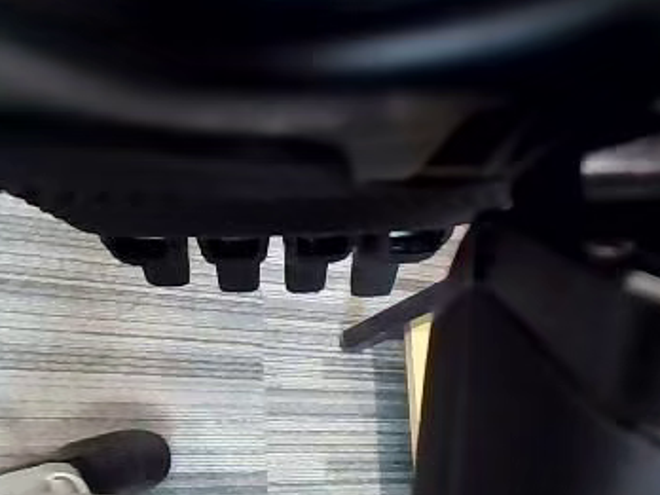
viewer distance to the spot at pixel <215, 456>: 0.54 m
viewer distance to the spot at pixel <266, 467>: 0.56 m
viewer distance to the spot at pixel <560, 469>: 0.04 m
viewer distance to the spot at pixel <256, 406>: 0.57 m
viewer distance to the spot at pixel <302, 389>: 0.60 m
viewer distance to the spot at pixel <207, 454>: 0.54 m
